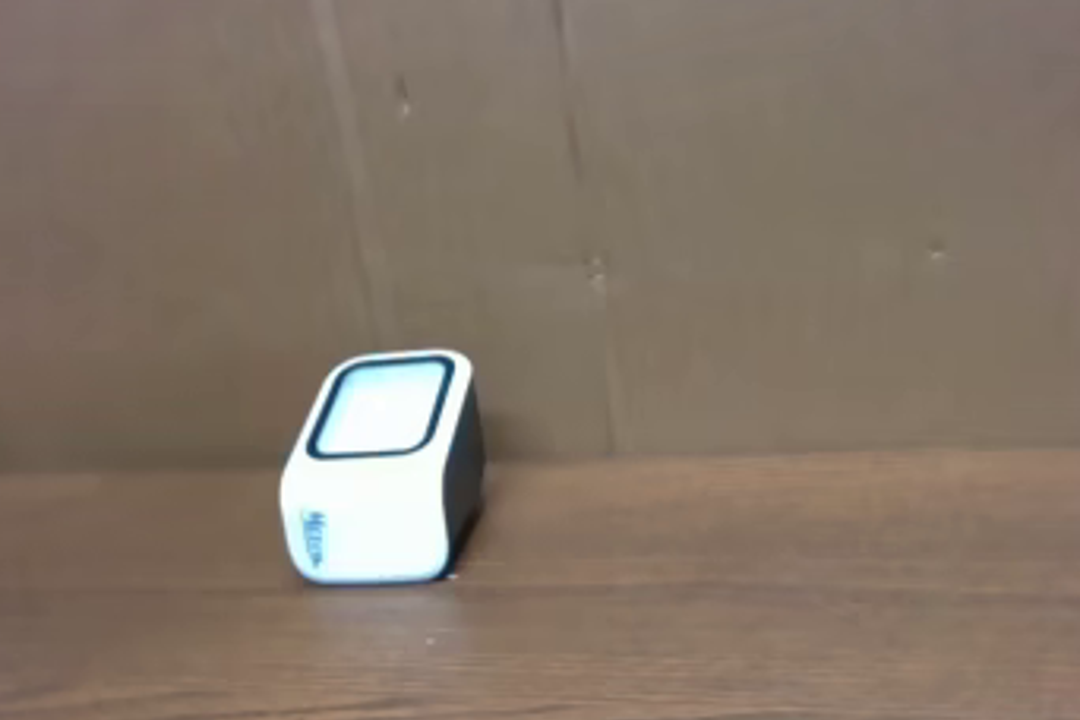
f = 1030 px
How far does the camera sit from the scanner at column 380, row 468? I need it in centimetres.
52.2 centimetres
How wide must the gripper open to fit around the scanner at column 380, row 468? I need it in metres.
0.110 metres
